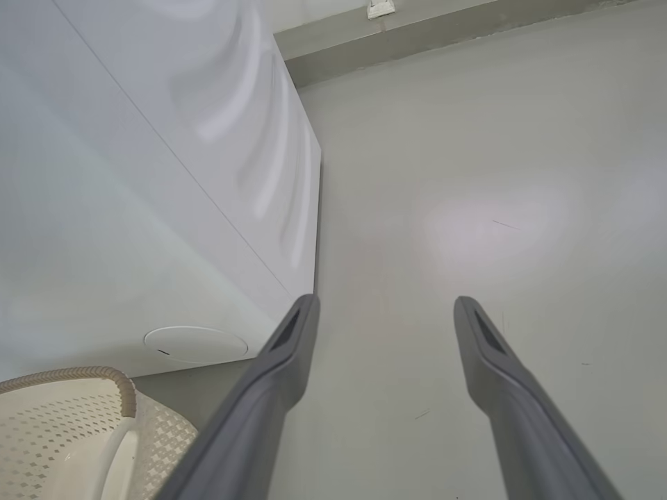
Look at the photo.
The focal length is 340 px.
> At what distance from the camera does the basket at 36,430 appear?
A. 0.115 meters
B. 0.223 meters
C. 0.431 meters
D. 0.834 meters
C
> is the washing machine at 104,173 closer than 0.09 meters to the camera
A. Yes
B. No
B
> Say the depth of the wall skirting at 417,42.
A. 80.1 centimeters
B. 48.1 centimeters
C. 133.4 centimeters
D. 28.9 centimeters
A
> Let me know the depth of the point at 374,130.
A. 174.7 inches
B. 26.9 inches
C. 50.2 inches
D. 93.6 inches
B
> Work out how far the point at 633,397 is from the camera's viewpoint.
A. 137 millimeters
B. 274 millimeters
B
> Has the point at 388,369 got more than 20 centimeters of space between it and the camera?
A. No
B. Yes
B
